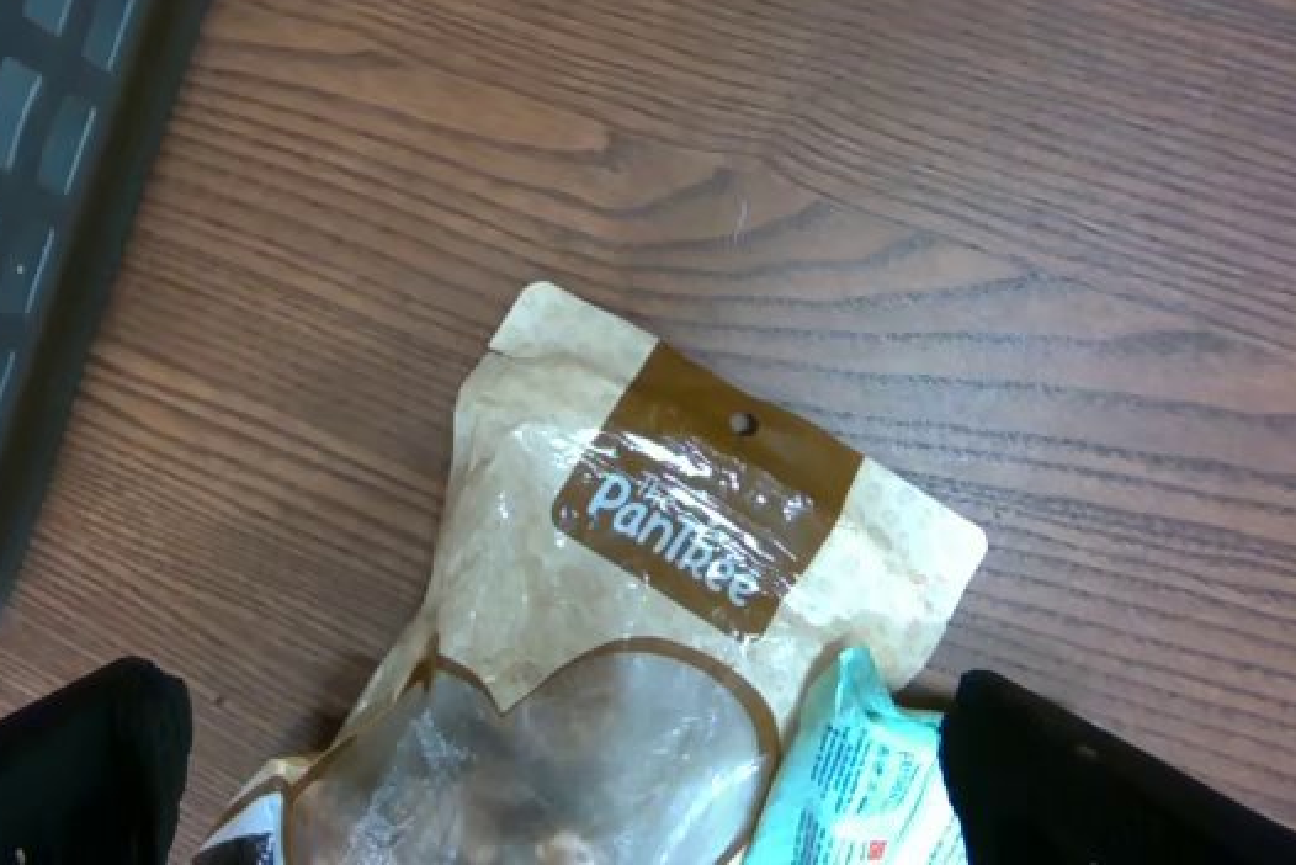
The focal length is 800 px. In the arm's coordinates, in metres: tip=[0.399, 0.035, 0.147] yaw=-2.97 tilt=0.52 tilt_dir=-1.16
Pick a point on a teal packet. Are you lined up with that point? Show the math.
Teal packet: pixel (858, 807)
Going straight down, the gripper lands at: (614, 565)
Gap right in the image: about 0.064 m
Gap up in the image: about -0.059 m
Image right, in the arm's axes = (cos(yaw), sin(yaw)) = (cos(-2.97), sin(-2.97)) = (-0.985, -0.171)
Image up, in the arm's axes = (-sin(yaw), cos(yaw)) = (0.171, -0.985)
Move = gap right * image right + gap up * image up = 0.064 * (-0.985, -0.171) + (-0.059) * (0.171, -0.985) = (-0.073, 0.047) m
Target = tip + move = (0.399, 0.035) + (-0.073, 0.047) = (0.326, 0.082) m
Distance to move = sqrt((-0.073)^2 + 0.047^2) = 0.087 m
Lined up (within 0.02 m)? 0.087 >= 0.02, so no
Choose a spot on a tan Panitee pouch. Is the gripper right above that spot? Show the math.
Tan Panitee pouch: pixel (683, 545)
Going straight down, the gripper lands at: (614, 565)
Gap right in the image: about 0.019 m
Gap up in the image: about 0.006 m
Image right, in the arm's axes = (cos(yaw), sin(yaw)) = (cos(-2.97), sin(-2.97)) = (-0.985, -0.171)
Image up, in the arm's axes = (-sin(yaw), cos(yaw)) = (0.171, -0.985)
Move = gap right * image right + gap up * image up = 0.019 * (-0.985, -0.171) + 0.006 * (0.171, -0.985) = (-0.018, -0.009) m
Target = tip + move = (0.399, 0.035) + (-0.018, -0.009) = (0.381, 0.026) m
Distance to move = sqrt((-0.018)^2 + (-0.009)^2) = 0.02012 m
Lined up (within 0.02 m)? 0.02012 >= 0.02, so no
